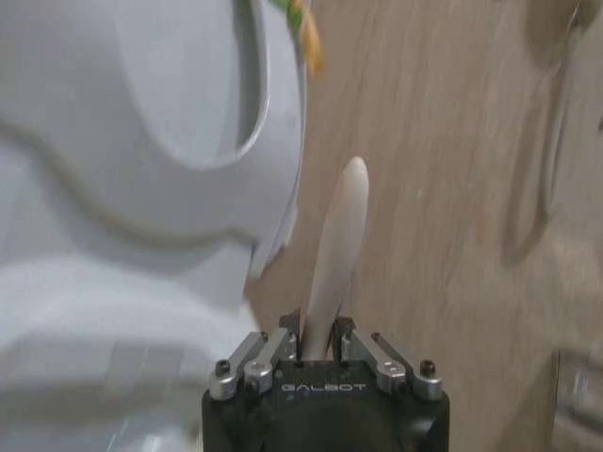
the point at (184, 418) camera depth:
36.4 centimeters
